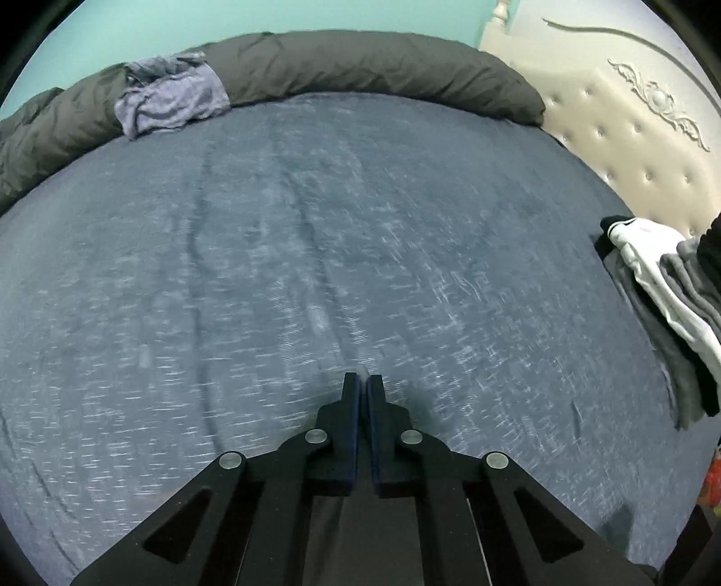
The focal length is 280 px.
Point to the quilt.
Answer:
(361, 63)

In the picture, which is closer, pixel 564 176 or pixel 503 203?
pixel 503 203

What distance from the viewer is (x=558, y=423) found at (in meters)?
0.180

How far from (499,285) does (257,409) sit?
9.18 inches

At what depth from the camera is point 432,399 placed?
6.93 inches

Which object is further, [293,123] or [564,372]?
[293,123]

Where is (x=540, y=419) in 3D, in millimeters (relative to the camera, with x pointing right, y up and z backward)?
(145, -91, -180)

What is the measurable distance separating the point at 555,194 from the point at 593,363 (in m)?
0.355

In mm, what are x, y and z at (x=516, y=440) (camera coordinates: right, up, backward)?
(116, -99, -168)

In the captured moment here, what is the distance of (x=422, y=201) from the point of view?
295 mm

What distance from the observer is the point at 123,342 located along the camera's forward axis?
151mm

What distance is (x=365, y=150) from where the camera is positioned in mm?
343

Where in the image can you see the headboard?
[631,149]

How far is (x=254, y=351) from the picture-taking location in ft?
0.565

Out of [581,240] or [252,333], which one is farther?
[581,240]

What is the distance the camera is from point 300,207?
0.840 feet

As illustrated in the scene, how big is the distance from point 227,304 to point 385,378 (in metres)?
0.124

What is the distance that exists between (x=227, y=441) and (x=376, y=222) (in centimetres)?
22.4

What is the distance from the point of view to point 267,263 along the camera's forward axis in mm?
213
